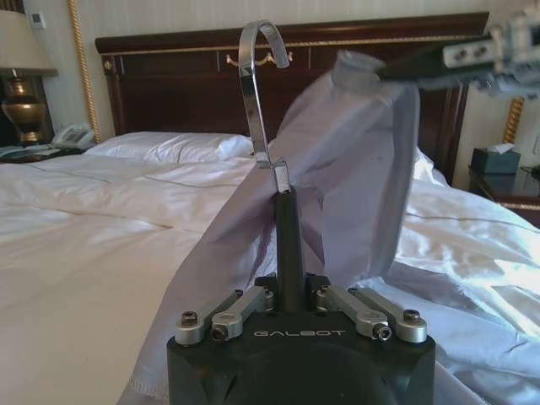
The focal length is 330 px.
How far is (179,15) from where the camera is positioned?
1.761 metres

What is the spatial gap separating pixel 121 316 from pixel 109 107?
194.5cm

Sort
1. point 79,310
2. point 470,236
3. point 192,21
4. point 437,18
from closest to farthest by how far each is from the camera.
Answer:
1. point 79,310
2. point 470,236
3. point 437,18
4. point 192,21

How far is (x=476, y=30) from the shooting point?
135.2cm

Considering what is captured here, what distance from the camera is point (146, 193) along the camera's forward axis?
35.74 inches

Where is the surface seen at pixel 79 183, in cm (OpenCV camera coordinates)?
(-59.8, -7.3, 103.0)

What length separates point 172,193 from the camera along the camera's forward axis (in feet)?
2.980

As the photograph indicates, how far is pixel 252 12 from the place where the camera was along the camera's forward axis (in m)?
1.641

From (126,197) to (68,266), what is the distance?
0.989ft

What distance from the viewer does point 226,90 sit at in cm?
176.5

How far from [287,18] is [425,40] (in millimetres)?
645

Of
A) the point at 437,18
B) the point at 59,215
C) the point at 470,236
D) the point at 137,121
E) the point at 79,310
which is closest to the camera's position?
the point at 79,310

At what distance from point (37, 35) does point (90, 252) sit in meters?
2.137

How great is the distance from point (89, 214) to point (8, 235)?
182 mm

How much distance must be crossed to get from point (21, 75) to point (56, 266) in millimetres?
1899

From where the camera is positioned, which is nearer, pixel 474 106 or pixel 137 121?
pixel 474 106

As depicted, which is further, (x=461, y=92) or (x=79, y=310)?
(x=461, y=92)

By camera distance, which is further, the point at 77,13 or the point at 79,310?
the point at 77,13

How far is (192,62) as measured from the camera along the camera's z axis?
1767 millimetres

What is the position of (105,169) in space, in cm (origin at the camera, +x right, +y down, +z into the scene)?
(-60.7, -13.8, 120.8)

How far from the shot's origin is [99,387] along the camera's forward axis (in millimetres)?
397

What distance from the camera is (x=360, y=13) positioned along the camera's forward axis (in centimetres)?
149.8

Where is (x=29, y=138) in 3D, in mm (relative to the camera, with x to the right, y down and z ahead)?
(-1502, -422, 2043)
